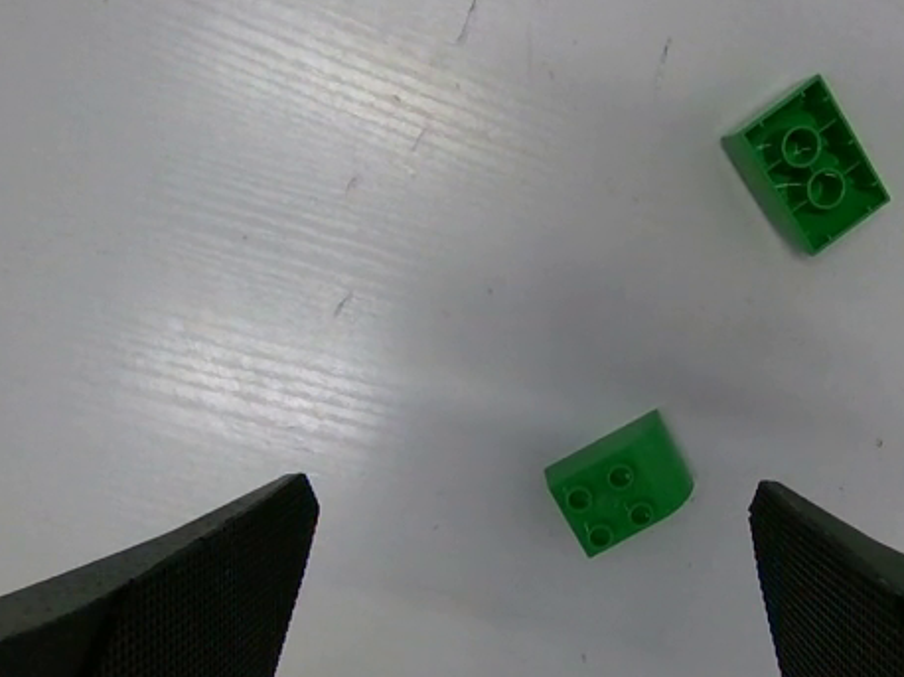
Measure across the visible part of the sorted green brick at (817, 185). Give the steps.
Actual size ≈ 4.7 cm
Edge pixels: (770, 108), (845, 231)
Size in the image = √((845 - 770)² + (231 - 108)²) = 144 px
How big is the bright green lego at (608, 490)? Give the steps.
Actual size ≈ 4.8 cm
Edge pixels: (564, 514), (680, 453)
Size in the image = √((680 - 564)² + (514 - 453)²) = 131 px
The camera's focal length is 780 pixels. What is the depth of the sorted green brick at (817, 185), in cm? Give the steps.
Depth = focal length · actual size / size in the image = 780 · 4.7 / 144 = 25.5 cm
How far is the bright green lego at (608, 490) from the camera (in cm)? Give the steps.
Depth = focal length · actual size / size in the image = 780 · 4.8 / 131 = 28.6 cm
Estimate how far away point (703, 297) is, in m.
0.27
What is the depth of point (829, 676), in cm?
10.8
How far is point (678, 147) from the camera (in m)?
0.26
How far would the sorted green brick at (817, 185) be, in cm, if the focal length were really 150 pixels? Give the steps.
Depth = focal length · actual size / size in the image = 150 · 4.7 / 144 = 4.9 cm
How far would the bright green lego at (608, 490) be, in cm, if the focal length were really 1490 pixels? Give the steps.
Depth = focal length · actual size / size in the image = 1490 · 4.8 / 131 = 54.6 cm
